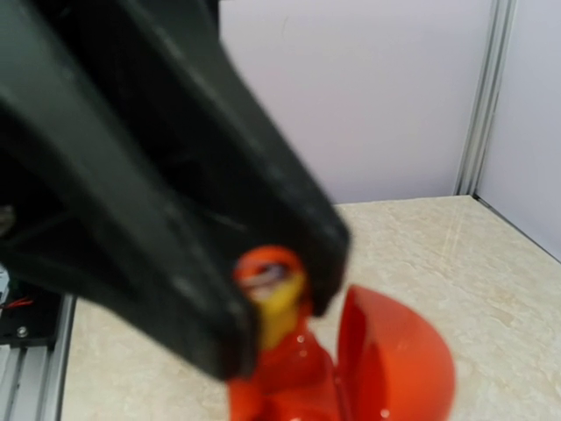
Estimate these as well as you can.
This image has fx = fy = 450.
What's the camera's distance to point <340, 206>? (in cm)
77.8 cm
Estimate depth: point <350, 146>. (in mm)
797 mm
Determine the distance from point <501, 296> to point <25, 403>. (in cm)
57.7 cm
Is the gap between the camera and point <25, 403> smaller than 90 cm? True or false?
true
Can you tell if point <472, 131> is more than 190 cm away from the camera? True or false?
false
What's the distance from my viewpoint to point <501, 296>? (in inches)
22.1 in
